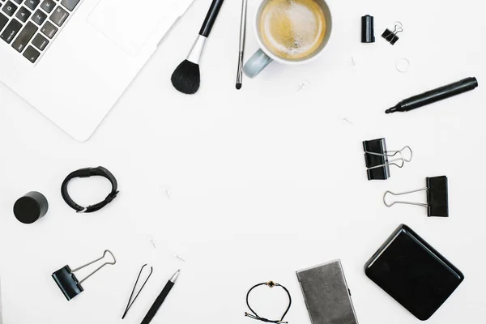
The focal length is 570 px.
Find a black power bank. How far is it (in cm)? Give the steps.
Pixel: (413, 273)
Endpoints: (380, 247), (446, 299)
Size in pixels = sqrt((446 - 380)**2 + (299 - 247)**2) = 84 px
Physical size ~ 10.8 cm
Distance from the camera = focal length * physical size / size in pixels = 570 * 10.8 / 84 = 73.3 cm
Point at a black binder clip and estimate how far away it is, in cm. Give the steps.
Pixel: (71, 279)
Endpoints: (59, 287), (113, 255)
Size in pixels = sqrt((113 - 59)**2 + (287 - 255)**2) = 63 px
Physical size ~ 8.1 cm
Distance from the camera = focal length * physical size / size in pixels = 570 * 8.1 / 63 = 73.3 cm
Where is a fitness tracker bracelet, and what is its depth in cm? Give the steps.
Pixel: (87, 175)
Endpoints: (62, 196), (116, 181)
Size in pixels = sqrt((116 - 62)**2 + (196 - 181)**2) = 56 px
Physical size ~ 7.0 cm
Distance from the camera = focal length * physical size / size in pixels = 570 * 7.0 / 56 = 71.2 cm
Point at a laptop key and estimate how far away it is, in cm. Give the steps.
Pixel: (24, 36)
Endpoints: (15, 49), (33, 24)
Size in pixels = sqrt((33 - 15)**2 + (49 - 24)**2) = 31 px
Physical size ~ 3.7 cm
Distance from the camera = focal length * physical size / size in pixels = 570 * 3.7 / 31 = 68.0 cm
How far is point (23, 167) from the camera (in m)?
0.738
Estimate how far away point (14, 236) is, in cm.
74.4
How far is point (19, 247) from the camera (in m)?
0.745
